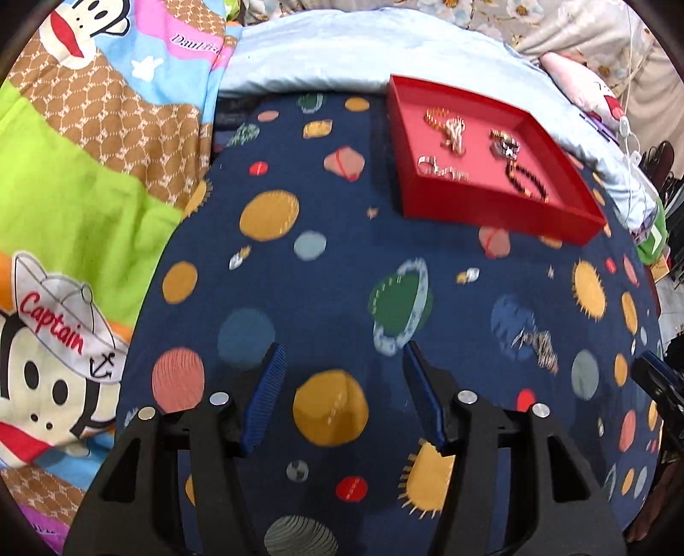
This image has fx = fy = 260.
Along the camera's viewing axis, the point at (513, 405) is 147 millimetres out.
How much farther the point at (474, 185) is than the point at (355, 467) from the camera: 42 millimetres.
The z-distance from the camera to the point at (246, 399) is 75 millimetres.
Depth-wise, of the point at (305, 194) and the point at (499, 337), the nearer is the point at (499, 337).
A string stretched from the point at (189, 175) to the point at (499, 337) would measure 355 millimetres.
From the point at (246, 399) to the point at (513, 405) it is 181 millimetres.
The picture puts the point at (189, 175) at a depth of 258 millimetres.
